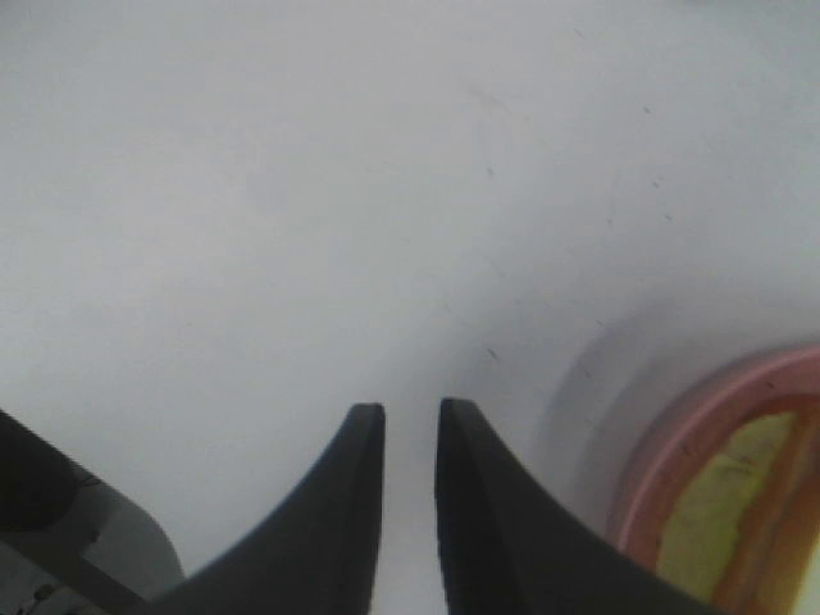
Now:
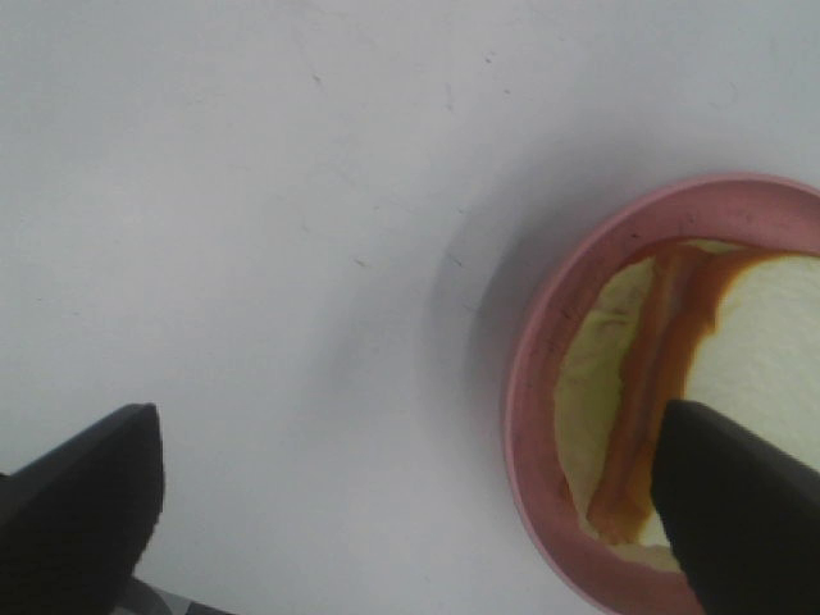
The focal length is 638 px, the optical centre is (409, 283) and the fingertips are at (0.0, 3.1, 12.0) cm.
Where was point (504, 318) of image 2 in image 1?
[621, 439]
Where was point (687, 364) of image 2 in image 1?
[812, 541]
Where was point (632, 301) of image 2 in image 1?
[762, 453]
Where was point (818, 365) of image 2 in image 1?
out of view
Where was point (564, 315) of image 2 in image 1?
[684, 451]
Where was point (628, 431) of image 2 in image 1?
[736, 586]
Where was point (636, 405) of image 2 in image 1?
[749, 562]
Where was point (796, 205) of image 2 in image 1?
out of view
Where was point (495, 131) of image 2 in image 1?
[649, 253]
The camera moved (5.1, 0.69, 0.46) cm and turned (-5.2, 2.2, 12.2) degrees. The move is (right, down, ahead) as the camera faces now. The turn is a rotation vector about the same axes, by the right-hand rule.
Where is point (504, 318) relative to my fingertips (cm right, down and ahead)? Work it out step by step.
Same point in image 1: (621, 439)
Lens distortion: small
Without the rotation = (621, 439) rotated by (5.2, -2.2, -12.2) degrees = (613, 334)
Parallax in x = 613 - 504 = 109 px
Pixels from centre = 613 - 409 = 204 px
Depth = (focal length * move right - pixels from centre * move ahead) / parallax = (638 * 5.1 - 204 * 0.46) / 109 = (3253.8 - 93.84) / 109 = 3159.96 / 109 = 29.0 cm
Right of the camera = (x - centre x) * depth / focal length = (504 - 409) * 29.0 / 638 = 4.3 cm
Down from the camera = (y - centre y) * depth / focal length = (318 - 283) * 29.0 / 638 = 1.6 cm
Offset = (right, down, depth) - fingertips = (4.3, 1.6, 29.0) - (0.0, 3.1, 12.0) = (4.3, -1.5, 17.0) cm
If I closed now, would that point be between the fingertips? no
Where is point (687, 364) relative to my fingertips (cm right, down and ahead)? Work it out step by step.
Same point in image 1: (812, 541)
Lens distortion: small
Without the rotation = (812, 541) rotated by (5.2, -2.2, -12.2) degrees = (806, 388)
Parallax in x = 806 - 687 = 119 px
Pixels from centre = 806 - 409 = 397 px
Depth = (focal length * move right - pixels from centre * move ahead) / parallax = (638 * 5.1 - 397 * 0.46) / 119 = (3253.8 - 182.62) / 119 = 3071.18 / 119 = 25.8 cm
Right of the camera = (x - centre x) * depth / focal length = (687 - 409) * 25.8 / 638 = 11.2 cm
Down from the camera = (y - centre y) * depth / focal length = (364 - 283) * 25.8 / 638 = 3.3 cm
Offset = (right, down, depth) - fingertips = (11.2, 3.3, 25.8) - (0.0, 3.1, 12.0) = (11.2, 0.2, 13.8) cm
If I closed now, would that point be between the fingertips? no
